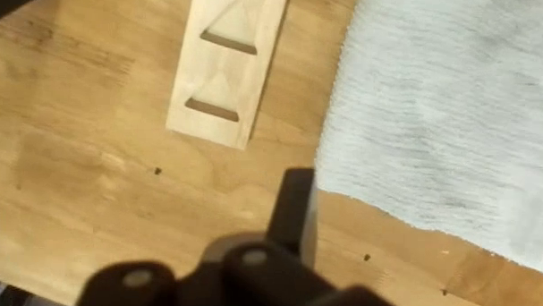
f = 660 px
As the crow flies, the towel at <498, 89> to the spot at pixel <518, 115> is 24 mm.
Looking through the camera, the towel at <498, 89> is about 395 mm away.
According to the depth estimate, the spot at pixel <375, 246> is 480 mm from the camera.
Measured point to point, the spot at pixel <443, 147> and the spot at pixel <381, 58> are 79 mm apart.
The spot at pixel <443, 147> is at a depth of 422 mm.
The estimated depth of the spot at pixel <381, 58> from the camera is 388 mm.
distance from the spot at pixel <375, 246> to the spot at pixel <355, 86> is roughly 140 mm
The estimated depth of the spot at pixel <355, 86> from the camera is 395 mm.
